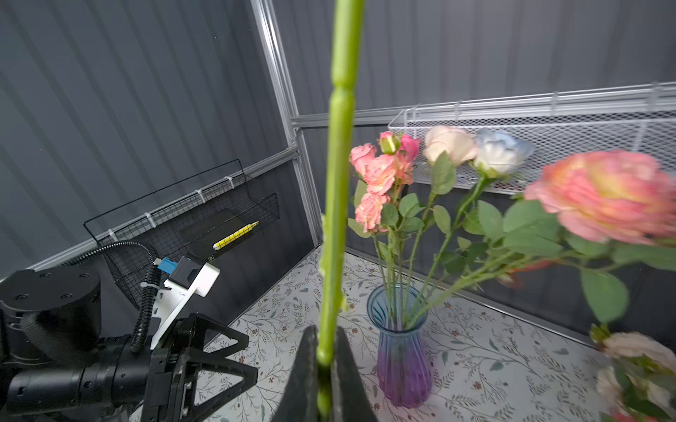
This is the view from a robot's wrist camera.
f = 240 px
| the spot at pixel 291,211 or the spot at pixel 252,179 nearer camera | The spot at pixel 252,179 |
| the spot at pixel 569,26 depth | 35.0 centimeters |
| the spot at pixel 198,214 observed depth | 65.6 centimeters |
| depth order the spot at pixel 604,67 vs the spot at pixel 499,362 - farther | The spot at pixel 499,362 |
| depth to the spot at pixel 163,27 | 54.6 centimeters |
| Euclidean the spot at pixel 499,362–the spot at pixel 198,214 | 78.7 centimeters |
